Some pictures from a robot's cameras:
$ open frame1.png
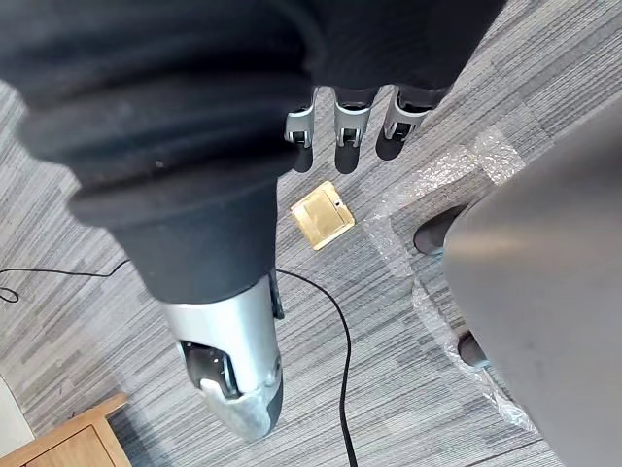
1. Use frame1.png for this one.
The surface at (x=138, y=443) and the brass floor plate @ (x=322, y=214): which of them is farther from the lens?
The surface at (x=138, y=443).
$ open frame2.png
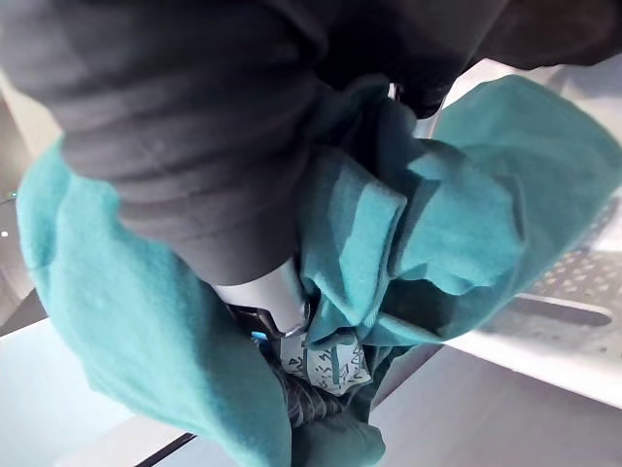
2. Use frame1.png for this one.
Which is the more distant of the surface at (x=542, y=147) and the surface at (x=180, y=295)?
The surface at (x=542, y=147).
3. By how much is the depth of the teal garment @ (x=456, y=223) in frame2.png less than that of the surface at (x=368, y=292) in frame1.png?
559 mm.
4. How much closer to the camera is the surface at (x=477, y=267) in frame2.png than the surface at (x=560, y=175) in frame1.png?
39 mm.
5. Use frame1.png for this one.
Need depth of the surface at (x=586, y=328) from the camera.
114 mm.
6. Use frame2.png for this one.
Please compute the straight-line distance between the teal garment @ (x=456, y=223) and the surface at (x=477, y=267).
14 mm.
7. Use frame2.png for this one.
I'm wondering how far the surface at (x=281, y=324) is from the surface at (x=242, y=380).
20 mm.
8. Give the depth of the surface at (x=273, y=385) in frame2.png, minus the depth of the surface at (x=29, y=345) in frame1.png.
-997 mm.
